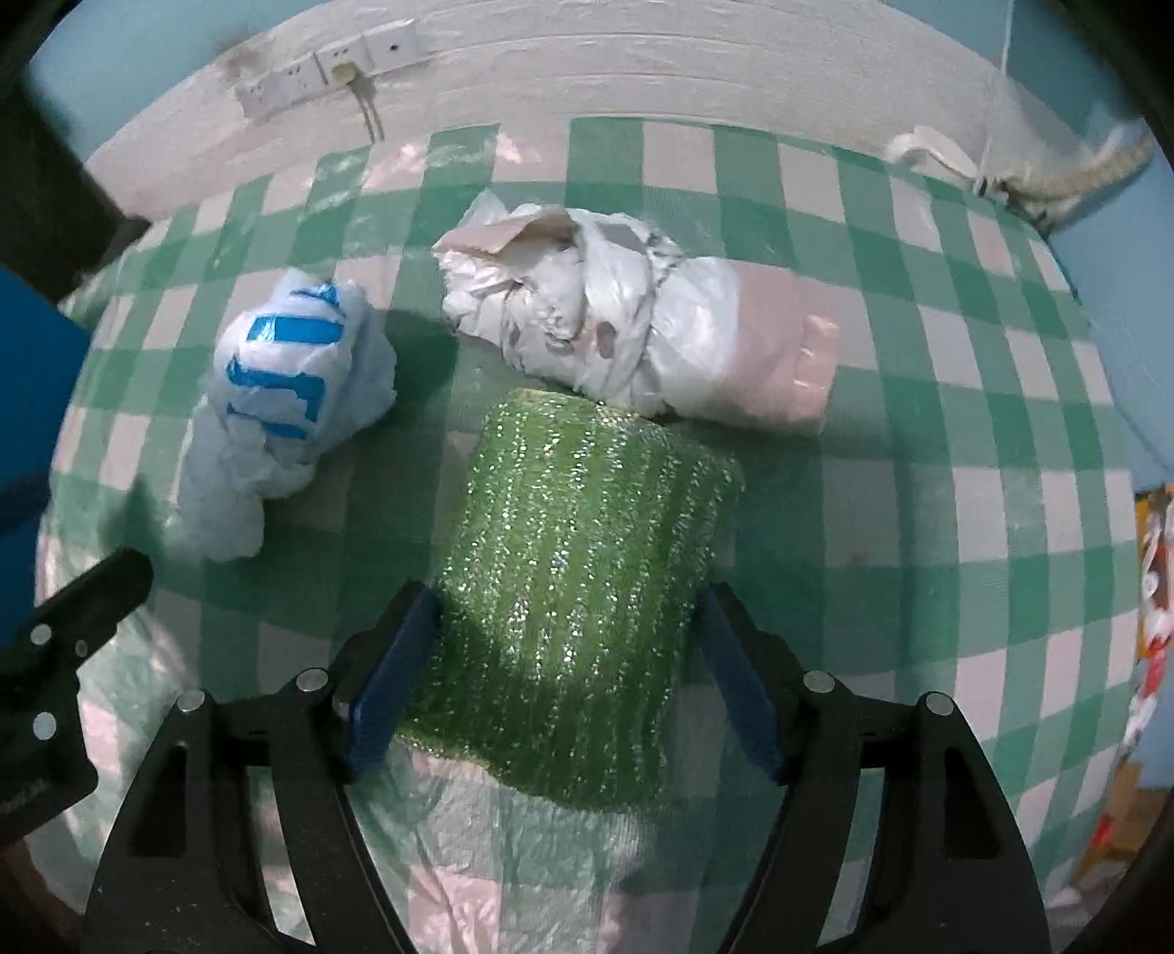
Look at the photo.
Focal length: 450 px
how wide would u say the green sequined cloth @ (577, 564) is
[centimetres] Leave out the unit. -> 6.5
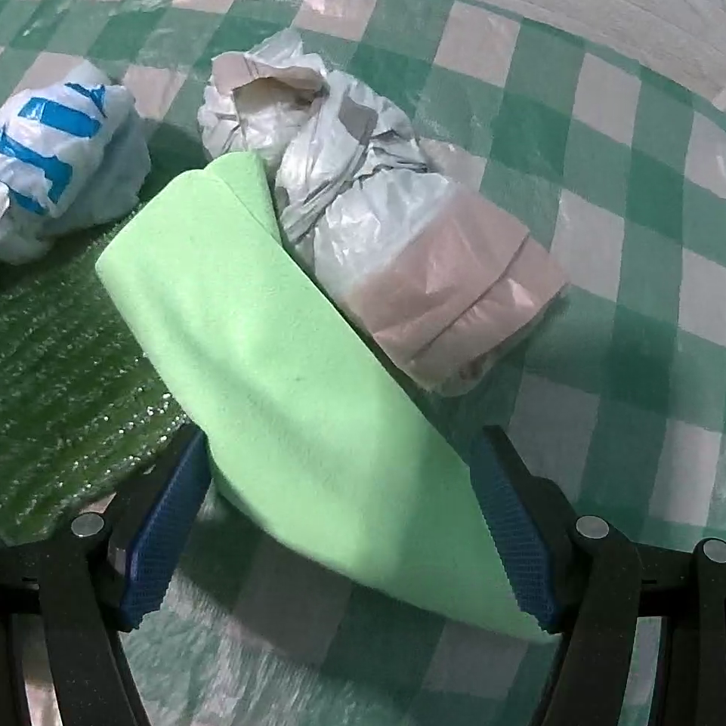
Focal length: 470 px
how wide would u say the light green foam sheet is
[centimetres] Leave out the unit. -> 4.9
